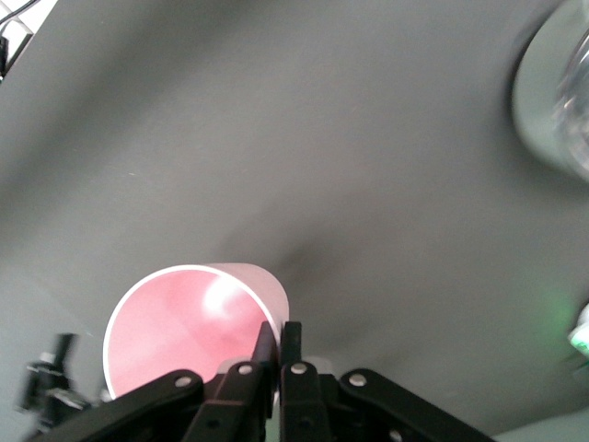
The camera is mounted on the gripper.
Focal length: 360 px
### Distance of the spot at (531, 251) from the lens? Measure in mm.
617 millimetres.

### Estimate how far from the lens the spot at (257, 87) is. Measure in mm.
551 millimetres.

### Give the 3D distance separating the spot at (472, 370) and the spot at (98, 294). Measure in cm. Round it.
82 centimetres.

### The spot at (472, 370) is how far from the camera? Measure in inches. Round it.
29 inches.

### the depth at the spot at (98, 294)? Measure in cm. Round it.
77 centimetres.

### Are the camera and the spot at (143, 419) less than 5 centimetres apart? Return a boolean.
False

